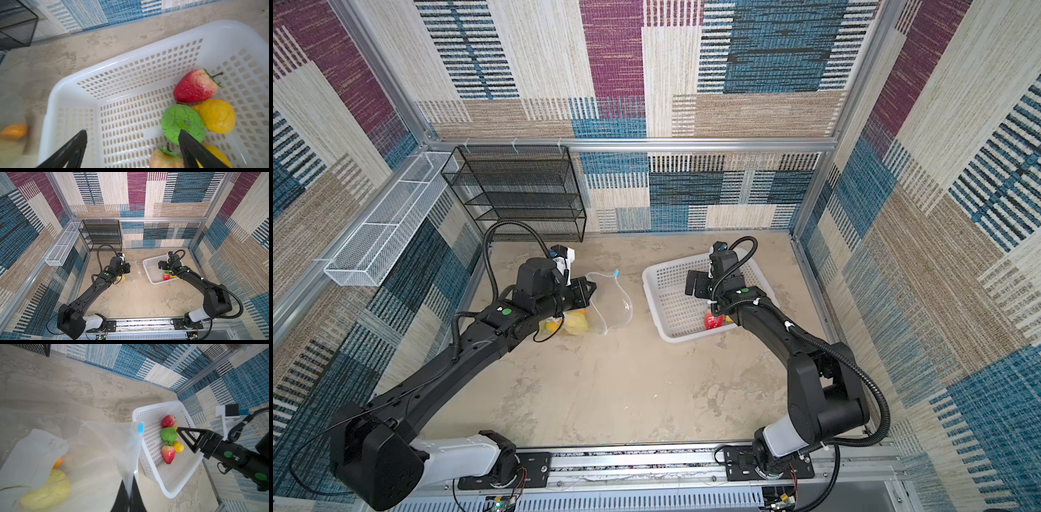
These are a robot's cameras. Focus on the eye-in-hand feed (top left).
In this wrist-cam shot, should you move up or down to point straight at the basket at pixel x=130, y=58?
up
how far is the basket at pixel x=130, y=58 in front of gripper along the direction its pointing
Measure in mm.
approximately 108 millimeters
